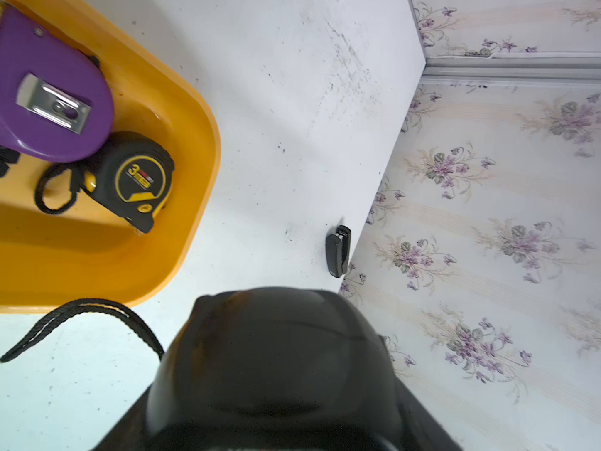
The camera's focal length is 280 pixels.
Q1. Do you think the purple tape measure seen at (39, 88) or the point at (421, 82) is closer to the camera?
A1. The purple tape measure seen at (39, 88)

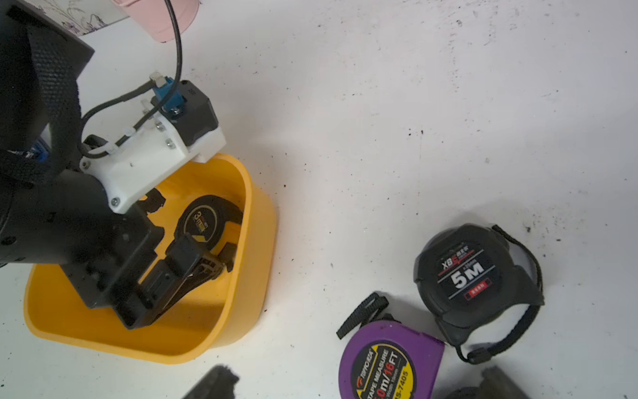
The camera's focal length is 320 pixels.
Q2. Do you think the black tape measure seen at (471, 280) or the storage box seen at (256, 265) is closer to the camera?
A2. The black tape measure

